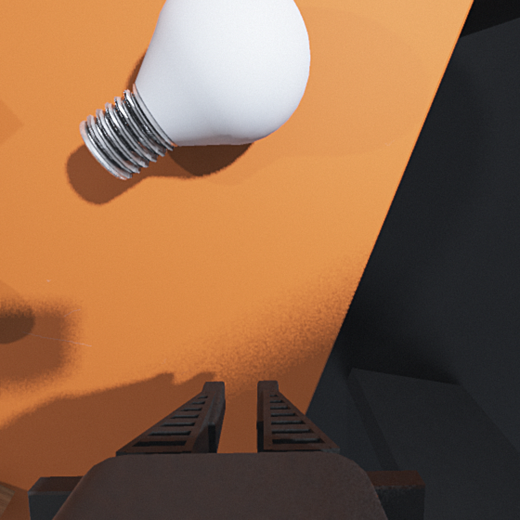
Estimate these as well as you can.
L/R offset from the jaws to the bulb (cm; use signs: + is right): -0.8
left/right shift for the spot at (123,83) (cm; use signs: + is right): -5.1
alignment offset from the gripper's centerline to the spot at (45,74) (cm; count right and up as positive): -8.2, +13.5
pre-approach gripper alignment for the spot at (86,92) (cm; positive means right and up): -6.7, +12.9
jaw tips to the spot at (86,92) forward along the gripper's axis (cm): 1.4
